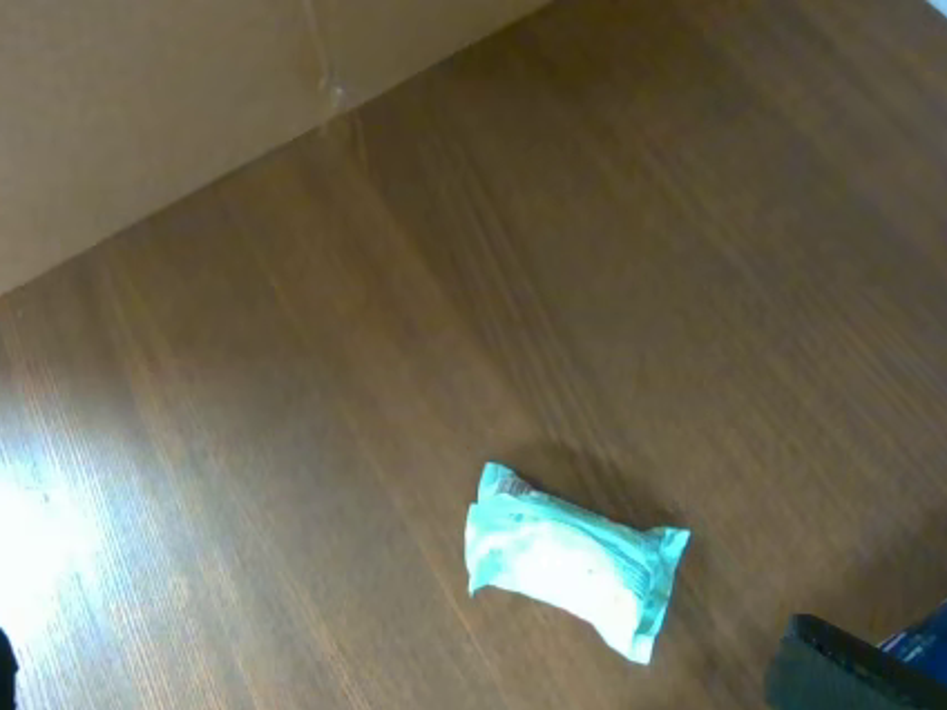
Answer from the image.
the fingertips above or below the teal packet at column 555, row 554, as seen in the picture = below
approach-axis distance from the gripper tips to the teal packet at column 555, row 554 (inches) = 10
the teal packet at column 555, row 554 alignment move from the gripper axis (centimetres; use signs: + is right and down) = (7, 17)
